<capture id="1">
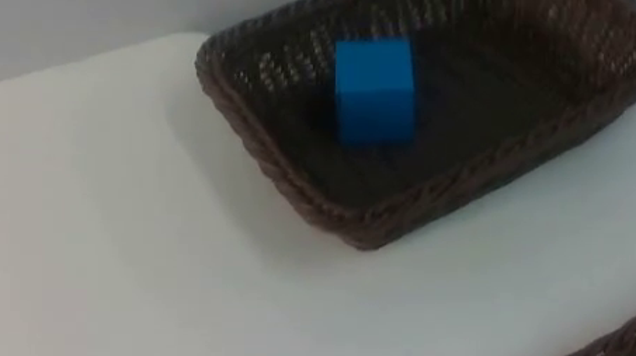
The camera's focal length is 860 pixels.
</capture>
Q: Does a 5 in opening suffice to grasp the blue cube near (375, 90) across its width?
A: yep
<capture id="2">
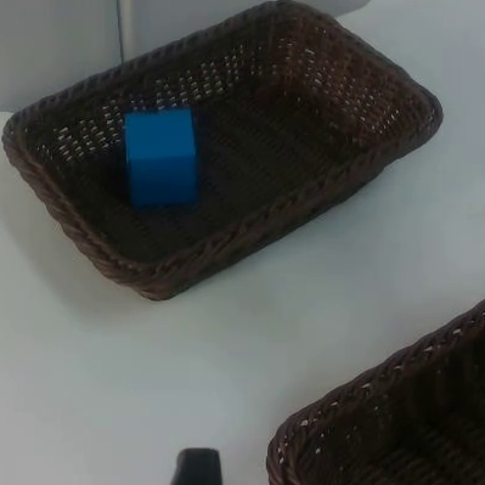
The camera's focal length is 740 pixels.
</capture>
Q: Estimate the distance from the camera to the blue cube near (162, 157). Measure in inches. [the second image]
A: approximately 20.8 in
